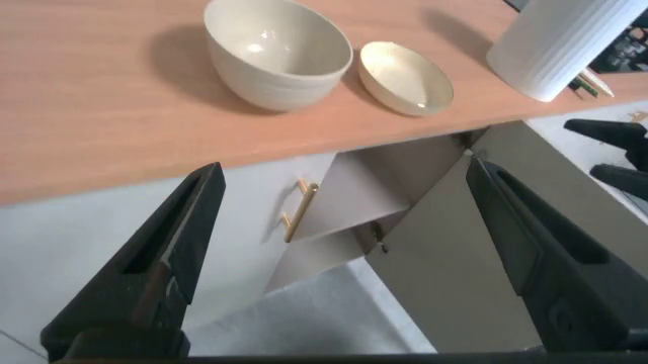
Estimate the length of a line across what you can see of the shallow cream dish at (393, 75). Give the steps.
True span ≈ 13.9 cm
Opposite edges: (359, 56), (448, 105)
Span in pixels = sqrt((448 - 359)^2 + (105 - 56)^2) = 102 px
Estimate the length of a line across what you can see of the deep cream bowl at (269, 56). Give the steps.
True span ≈ 13.7 cm
Opposite edges: (211, 56), (352, 56)
Span in pixels = 352 - 211 = 141 px
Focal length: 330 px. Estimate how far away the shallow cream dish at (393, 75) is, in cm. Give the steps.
Distance from the camera = focal length * true span / span in pixels = 330 * 13.9 / 102 = 45.0 cm
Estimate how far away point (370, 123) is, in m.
0.387
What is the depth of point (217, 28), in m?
0.317
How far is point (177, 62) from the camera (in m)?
0.342
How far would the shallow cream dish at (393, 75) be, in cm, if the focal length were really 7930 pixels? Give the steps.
Distance from the camera = focal length * true span / span in pixels = 7930 * 13.9 / 102 = 1080.7 cm
